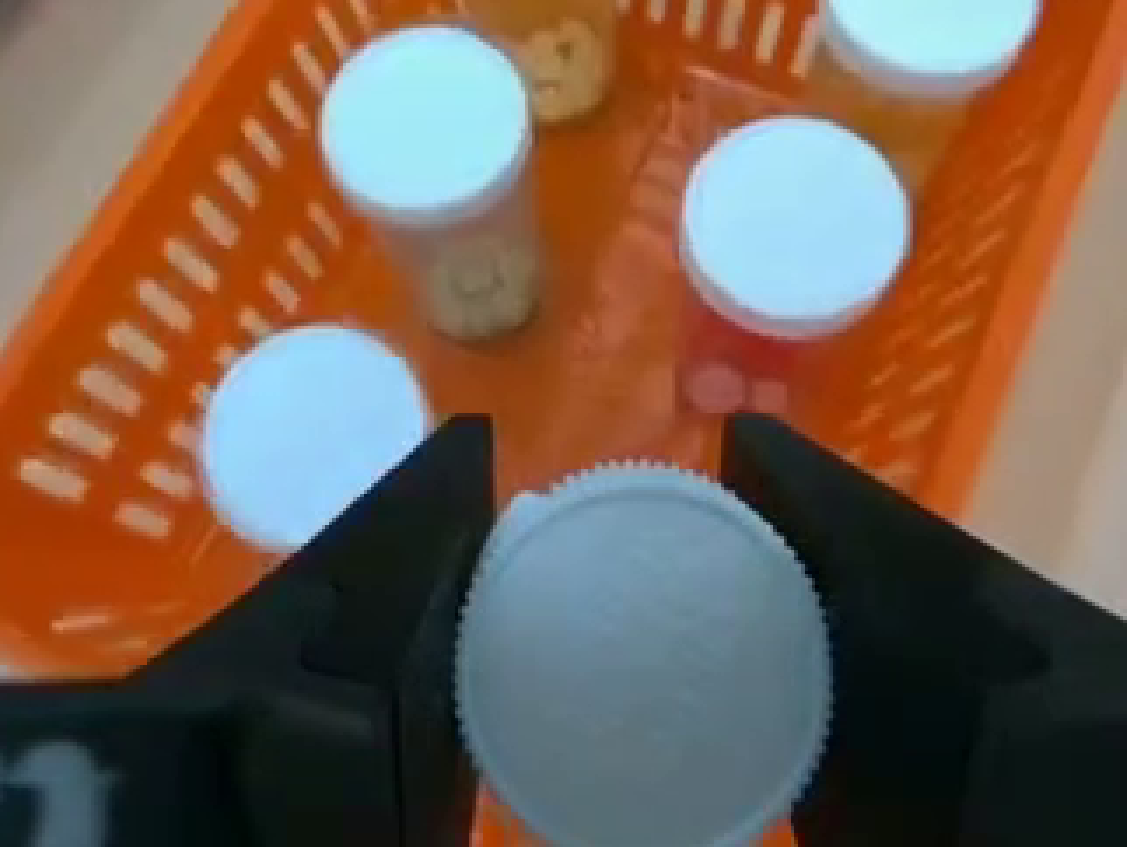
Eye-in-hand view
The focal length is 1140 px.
Question: Which of the image's two halves, left or right, should you print if you want the part of the basket at column 64, row 558 out of the print?
Answer: Right.

Question: Sharing only one half of the picture, right or left, which half would mostly show the basket at column 64, row 558?
Answer: Left.

